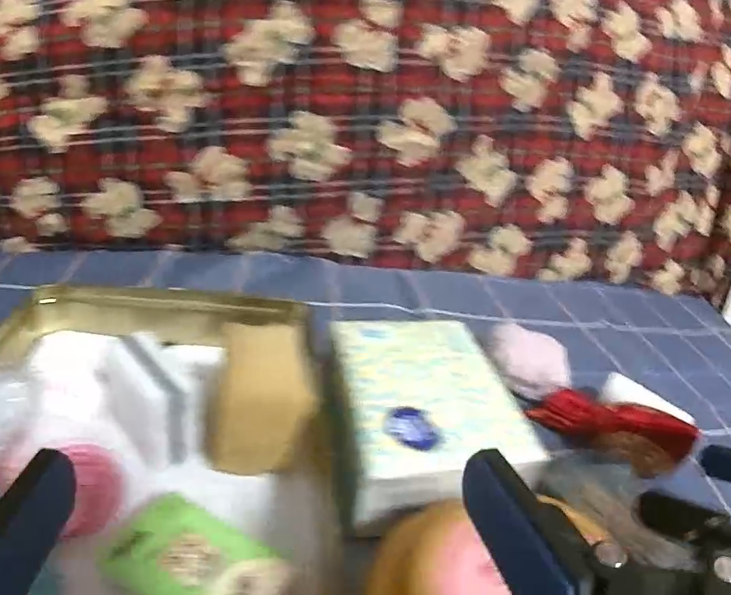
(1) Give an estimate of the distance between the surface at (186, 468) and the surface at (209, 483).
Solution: about 0.016 meters
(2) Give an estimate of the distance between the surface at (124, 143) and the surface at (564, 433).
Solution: about 0.454 meters
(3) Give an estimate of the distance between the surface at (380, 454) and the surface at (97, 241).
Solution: about 0.405 meters
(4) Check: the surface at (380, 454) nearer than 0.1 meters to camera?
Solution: no
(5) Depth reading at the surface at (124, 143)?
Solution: about 0.400 meters
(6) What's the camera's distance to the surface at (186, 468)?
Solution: about 0.223 meters
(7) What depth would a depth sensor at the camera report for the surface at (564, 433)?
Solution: about 0.312 meters
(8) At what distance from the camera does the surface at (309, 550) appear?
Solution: about 0.195 meters
